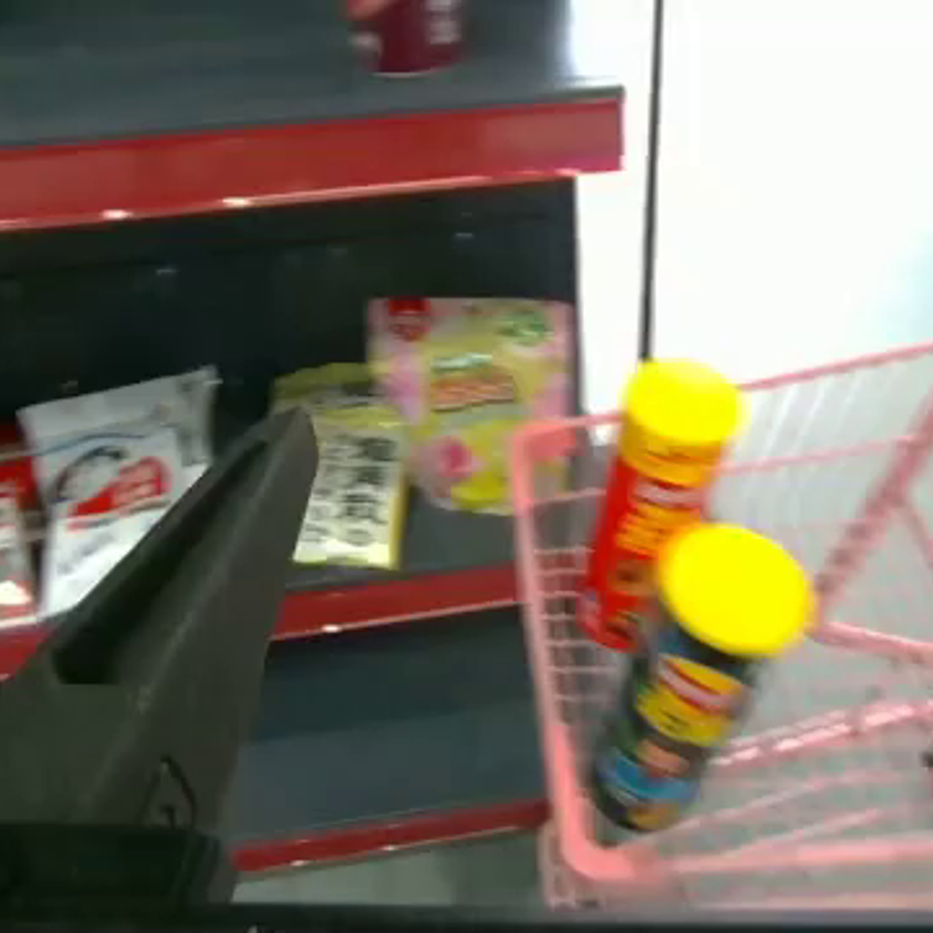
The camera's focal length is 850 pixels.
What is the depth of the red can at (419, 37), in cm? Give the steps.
Real size ~ 6.0 cm
Endpoints: (353, 37), (460, 37)
Size in pixels = 460 - 353 = 107 px
Distance from the camera = focal length * real size / size in pixels = 850 * 6.0 / 107 = 47.7 cm
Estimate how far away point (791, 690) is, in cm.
118.1
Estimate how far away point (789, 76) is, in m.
2.612
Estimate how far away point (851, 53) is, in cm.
284.3
